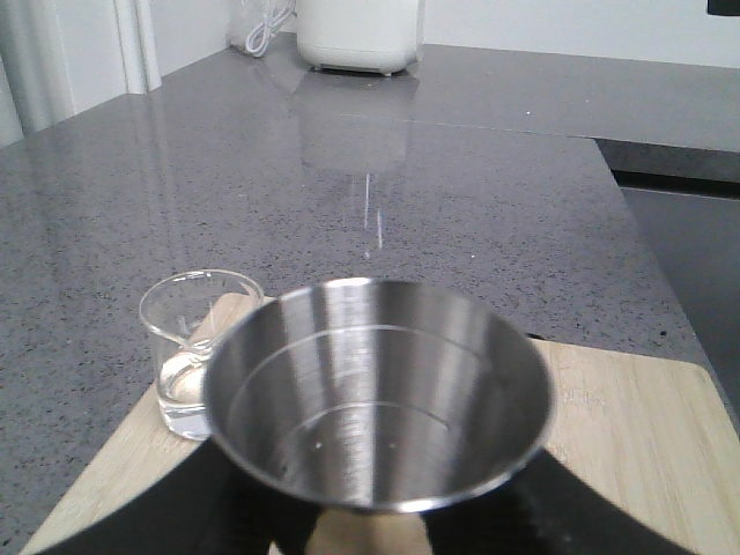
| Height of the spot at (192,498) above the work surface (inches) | 6 |
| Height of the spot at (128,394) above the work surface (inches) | 0 |
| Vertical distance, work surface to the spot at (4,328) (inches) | 0 |
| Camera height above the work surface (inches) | 9 |
